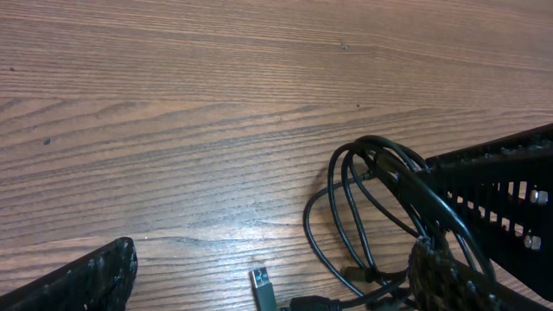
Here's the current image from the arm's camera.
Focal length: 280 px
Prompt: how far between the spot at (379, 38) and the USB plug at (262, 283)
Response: Roughly 14.1 inches.

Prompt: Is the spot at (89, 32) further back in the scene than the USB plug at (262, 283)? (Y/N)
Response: Y

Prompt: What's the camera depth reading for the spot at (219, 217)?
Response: Maybe 9.1 inches.

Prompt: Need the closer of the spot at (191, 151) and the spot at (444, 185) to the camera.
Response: The spot at (444, 185).

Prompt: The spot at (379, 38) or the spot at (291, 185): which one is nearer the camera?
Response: Should be the spot at (291, 185).

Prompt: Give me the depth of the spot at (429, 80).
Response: Estimated at 15.2 inches.

